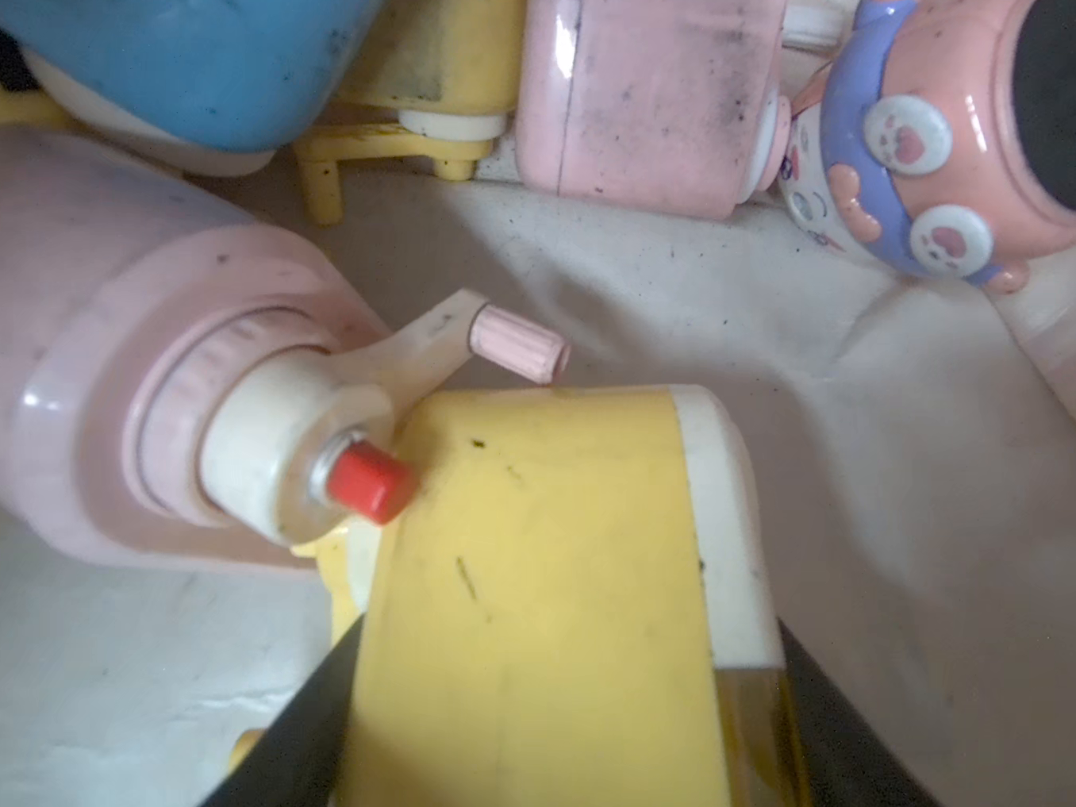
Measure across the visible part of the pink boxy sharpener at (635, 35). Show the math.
Real size ≈ 6.6 cm
Endpoints: (526, 26), (780, 49)
Apparent size = √((780 − 526)² + (49 − 26)²) = 255 px
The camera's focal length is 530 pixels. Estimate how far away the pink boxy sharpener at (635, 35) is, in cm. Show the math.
Distance = focal length × real size ÷ apparent size = 530 × 6.6 ÷ 255 = 13.7 cm
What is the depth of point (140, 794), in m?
0.113
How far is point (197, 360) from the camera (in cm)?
7.2
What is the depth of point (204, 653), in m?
0.127
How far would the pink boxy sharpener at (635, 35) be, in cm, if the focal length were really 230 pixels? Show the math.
Distance = focal length × real size ÷ apparent size = 230 × 6.6 ÷ 255 = 6.0 cm
